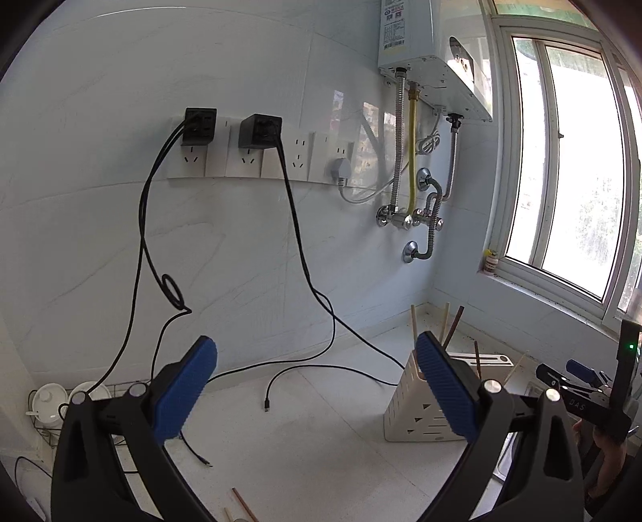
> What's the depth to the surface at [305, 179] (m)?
I'd estimate 0.397 m.
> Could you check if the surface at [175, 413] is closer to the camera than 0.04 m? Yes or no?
no
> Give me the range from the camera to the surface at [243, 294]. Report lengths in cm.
It's about 41.8 cm away.
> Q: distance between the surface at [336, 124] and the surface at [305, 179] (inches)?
Roughly 4.9 in.
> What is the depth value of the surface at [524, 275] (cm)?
Estimated at 59.4 cm.
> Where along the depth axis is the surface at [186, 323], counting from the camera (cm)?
37.1 cm.
